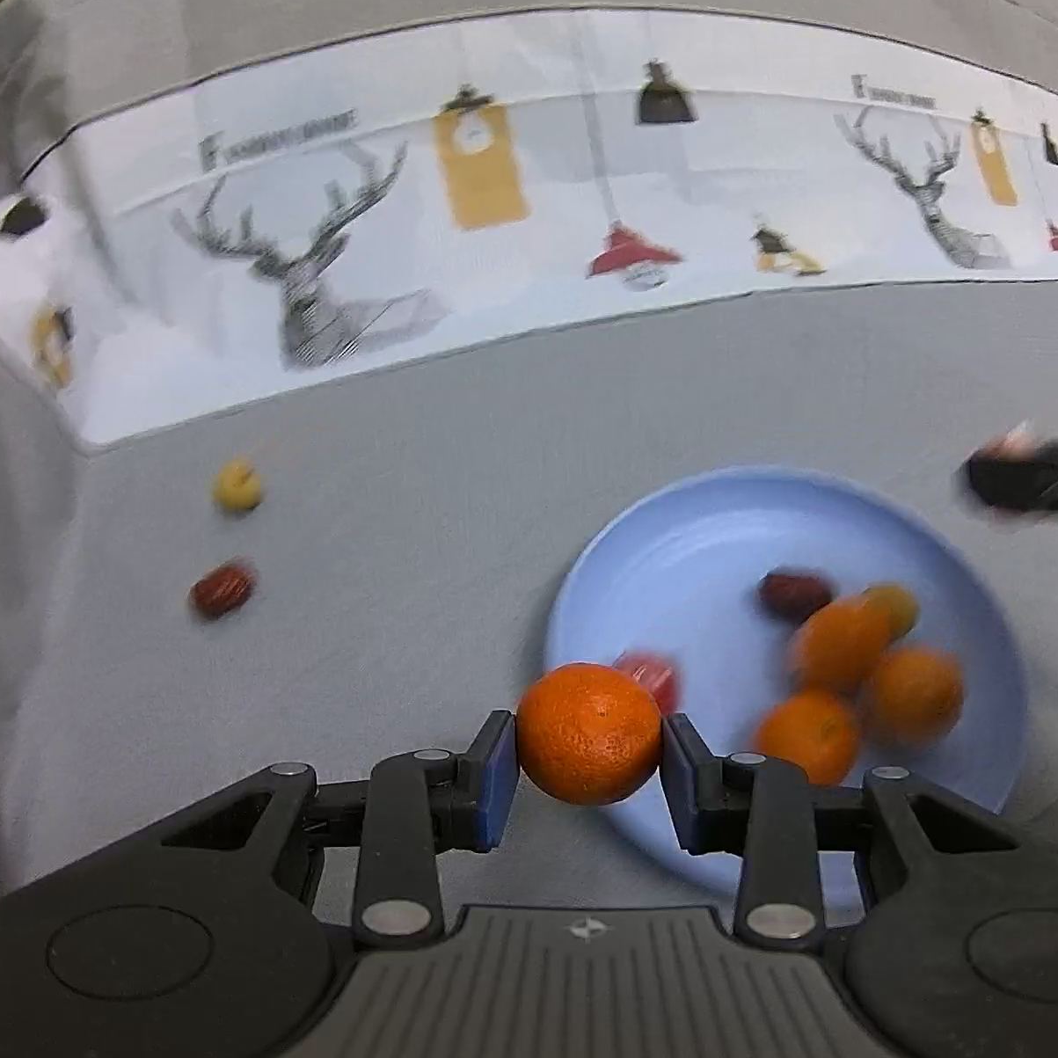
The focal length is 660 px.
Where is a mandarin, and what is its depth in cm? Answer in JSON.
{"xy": [589, 733], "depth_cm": 13.9}
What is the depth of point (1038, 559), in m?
0.30
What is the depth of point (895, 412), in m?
0.38
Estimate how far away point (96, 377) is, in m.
0.36
